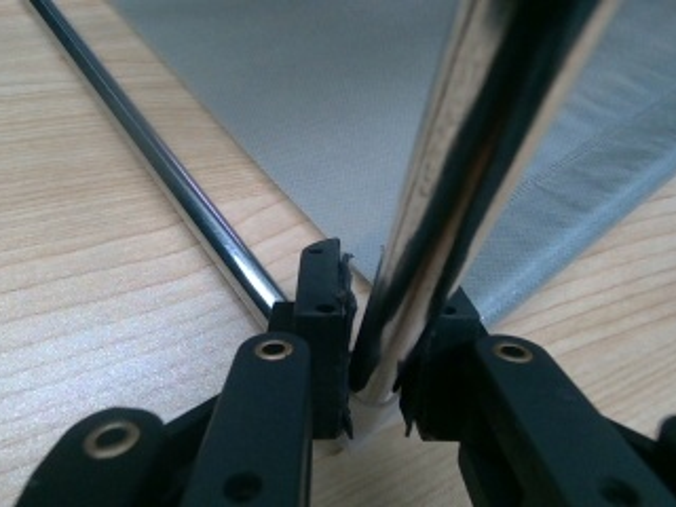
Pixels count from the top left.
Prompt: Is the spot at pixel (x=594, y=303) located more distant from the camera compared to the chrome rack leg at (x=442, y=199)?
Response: yes

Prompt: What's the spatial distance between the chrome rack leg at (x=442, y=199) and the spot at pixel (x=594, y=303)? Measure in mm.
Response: 110

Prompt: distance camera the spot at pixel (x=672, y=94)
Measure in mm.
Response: 208

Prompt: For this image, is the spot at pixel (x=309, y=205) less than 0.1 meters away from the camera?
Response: no

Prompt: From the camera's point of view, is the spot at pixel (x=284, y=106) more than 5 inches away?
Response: yes

